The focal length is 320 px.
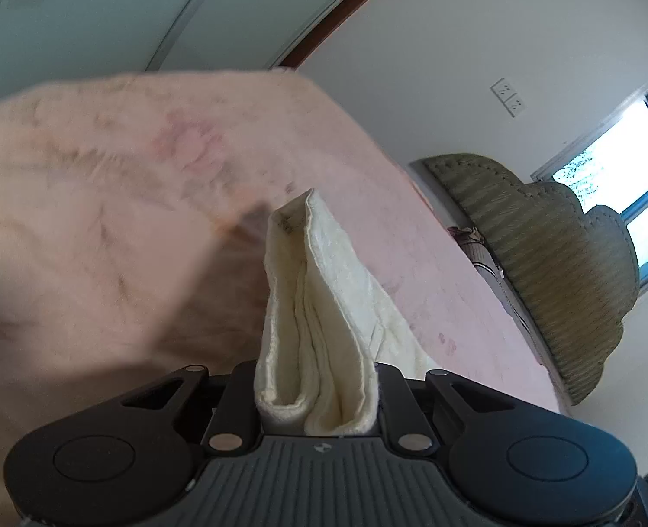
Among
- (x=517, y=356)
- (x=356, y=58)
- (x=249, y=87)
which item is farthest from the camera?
(x=356, y=58)

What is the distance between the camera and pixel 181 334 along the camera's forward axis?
0.153 m

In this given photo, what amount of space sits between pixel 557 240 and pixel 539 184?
314 mm

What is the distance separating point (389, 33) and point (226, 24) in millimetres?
784

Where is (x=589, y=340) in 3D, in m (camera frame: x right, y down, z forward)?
(1.697, 0.471, 1.506)

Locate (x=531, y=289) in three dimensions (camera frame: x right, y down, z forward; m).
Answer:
(1.122, 0.130, 1.488)

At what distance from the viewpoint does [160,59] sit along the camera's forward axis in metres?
0.630

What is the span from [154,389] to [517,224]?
1631 mm

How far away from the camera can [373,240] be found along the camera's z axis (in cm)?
40.1

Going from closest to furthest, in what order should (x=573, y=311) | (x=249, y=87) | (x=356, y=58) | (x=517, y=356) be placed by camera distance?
(x=249, y=87) → (x=517, y=356) → (x=356, y=58) → (x=573, y=311)

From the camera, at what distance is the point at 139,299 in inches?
5.77

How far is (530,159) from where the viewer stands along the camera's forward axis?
124.4 centimetres

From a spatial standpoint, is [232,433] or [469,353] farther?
[469,353]

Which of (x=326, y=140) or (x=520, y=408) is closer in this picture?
(x=520, y=408)

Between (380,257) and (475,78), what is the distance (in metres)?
1.280

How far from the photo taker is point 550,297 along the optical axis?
1469 millimetres

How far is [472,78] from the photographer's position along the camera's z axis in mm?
1162

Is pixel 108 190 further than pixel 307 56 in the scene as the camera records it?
No

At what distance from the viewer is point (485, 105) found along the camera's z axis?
3.949 feet

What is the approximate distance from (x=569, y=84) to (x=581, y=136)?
26.3cm

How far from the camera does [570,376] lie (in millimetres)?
1651

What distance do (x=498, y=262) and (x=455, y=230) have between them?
0.329 metres

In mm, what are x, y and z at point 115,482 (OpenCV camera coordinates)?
(-40, 42, 42)
